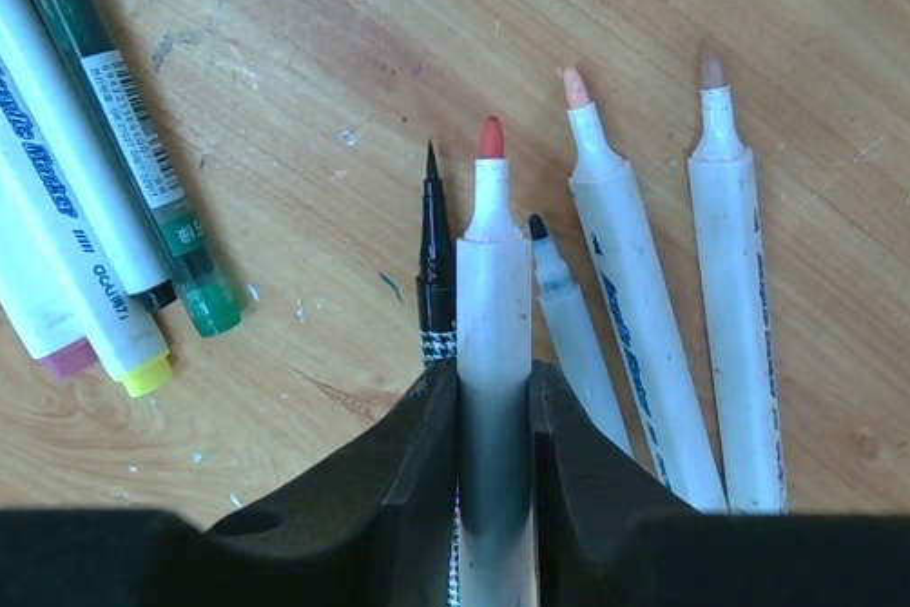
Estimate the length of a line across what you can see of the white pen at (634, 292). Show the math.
Actual size ≈ 1.2 cm
Endpoints: (605, 301), (665, 283)
Size in the image = sqrt((665 - 605)^2 + (301 - 283)^2) = 63 px
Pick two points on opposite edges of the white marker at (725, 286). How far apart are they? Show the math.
Actual size ≈ 1.3 cm
Endpoints: (701, 289), (766, 282)
Size in the image = sqrt((766 - 701)^2 + (289 - 282)^2) = 65 px
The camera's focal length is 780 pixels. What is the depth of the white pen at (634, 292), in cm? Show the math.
Distance from the camera = focal length * actual size / size in the image = 780 * 1.2 / 63 = 14.9 cm
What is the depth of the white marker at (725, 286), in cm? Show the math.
Distance from the camera = focal length * actual size / size in the image = 780 * 1.3 / 65 = 15.6 cm
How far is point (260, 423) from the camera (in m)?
0.18
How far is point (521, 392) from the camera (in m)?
0.14
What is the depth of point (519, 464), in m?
0.14
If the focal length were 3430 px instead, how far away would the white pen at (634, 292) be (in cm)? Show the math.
Distance from the camera = focal length * actual size / size in the image = 3430 * 1.2 / 63 = 65.3 cm
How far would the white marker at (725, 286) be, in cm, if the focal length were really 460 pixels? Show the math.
Distance from the camera = focal length * actual size / size in the image = 460 * 1.3 / 65 = 9.2 cm
